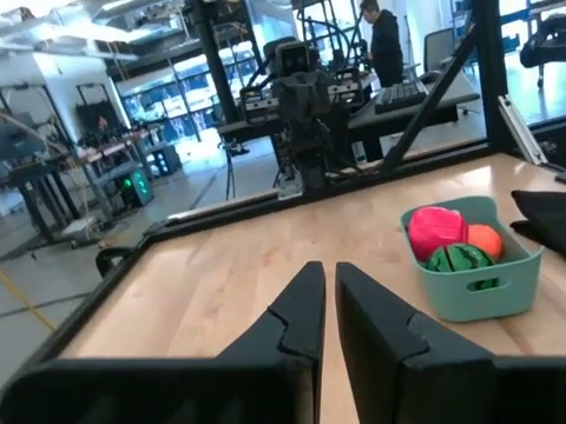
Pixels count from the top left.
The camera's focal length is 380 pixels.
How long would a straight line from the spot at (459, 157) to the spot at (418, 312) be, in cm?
72.0 centimeters
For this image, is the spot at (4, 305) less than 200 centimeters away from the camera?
No
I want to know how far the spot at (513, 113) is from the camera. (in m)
0.663 meters
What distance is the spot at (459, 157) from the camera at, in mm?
712 millimeters
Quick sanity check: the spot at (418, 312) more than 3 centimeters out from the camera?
Yes
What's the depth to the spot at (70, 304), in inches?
109.0 inches
